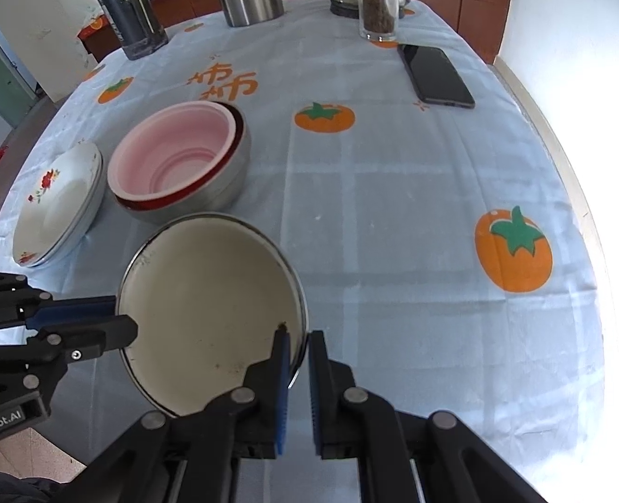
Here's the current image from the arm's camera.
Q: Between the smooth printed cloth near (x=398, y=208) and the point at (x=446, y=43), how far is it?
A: 406 mm
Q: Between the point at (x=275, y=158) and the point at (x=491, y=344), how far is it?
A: 247 mm
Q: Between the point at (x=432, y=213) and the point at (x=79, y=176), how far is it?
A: 415 mm
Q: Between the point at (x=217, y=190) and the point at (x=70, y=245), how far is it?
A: 196 mm
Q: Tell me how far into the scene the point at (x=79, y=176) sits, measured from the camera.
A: 282 mm
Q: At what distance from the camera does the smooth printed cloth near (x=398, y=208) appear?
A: 231 mm
